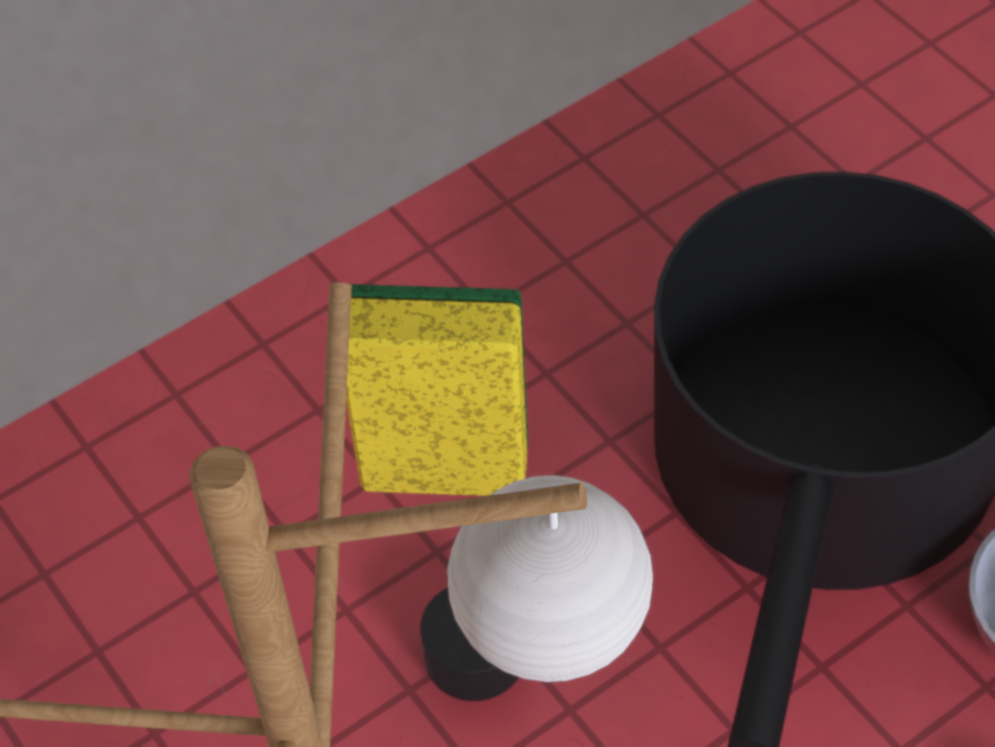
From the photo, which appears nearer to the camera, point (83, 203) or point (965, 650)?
point (965, 650)

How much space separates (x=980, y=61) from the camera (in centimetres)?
129.6

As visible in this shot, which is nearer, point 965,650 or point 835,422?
point 965,650

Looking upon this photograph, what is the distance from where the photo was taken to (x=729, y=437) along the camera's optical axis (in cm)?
99.3

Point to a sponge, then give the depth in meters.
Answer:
(437, 388), 0.757 meters

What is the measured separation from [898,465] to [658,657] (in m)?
0.180

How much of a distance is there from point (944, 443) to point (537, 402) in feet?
0.757

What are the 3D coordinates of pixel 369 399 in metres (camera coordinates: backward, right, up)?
(-0.766, -0.049, -0.010)

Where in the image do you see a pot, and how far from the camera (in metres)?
(829, 378), 1.147 metres

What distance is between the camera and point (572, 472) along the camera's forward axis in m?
1.121

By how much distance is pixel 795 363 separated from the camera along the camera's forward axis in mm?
1155

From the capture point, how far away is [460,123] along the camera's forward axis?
2.474m

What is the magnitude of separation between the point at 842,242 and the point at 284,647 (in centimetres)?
62.8

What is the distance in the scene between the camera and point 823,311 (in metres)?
1.176

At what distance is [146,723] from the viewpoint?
636mm

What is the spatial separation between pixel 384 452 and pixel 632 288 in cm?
42.9

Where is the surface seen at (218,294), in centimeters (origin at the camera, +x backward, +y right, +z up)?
(-232.8, -32.6, 9.2)

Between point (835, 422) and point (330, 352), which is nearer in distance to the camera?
point (330, 352)

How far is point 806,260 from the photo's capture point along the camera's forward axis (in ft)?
3.763
